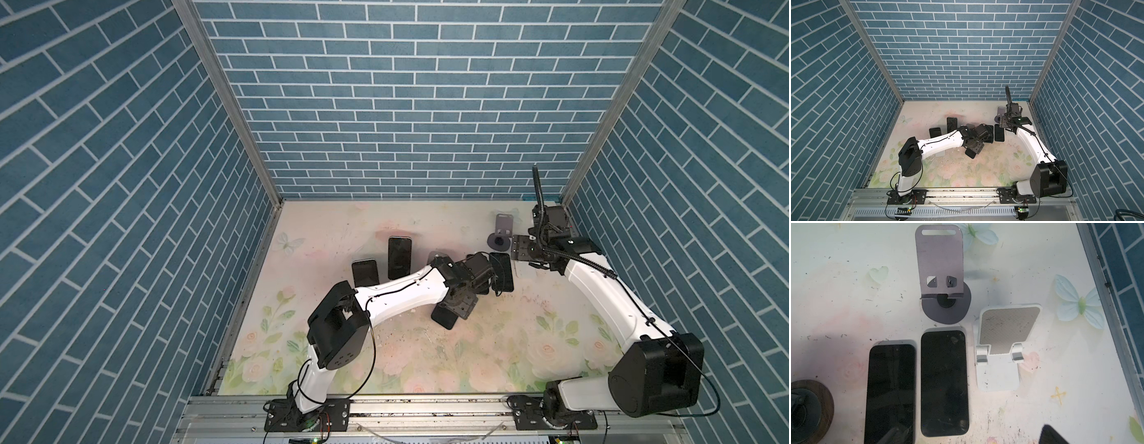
the phone stand at <797, 412> depth	0.242 metres
excess range of point <974, 362> relative to the grey metal stand at <939, 261>	0.055 metres
real distance the white stand at <1005, 336> to point <1031, 311>	0.045 metres
the white stand at <1005, 336> depth value	0.216 metres
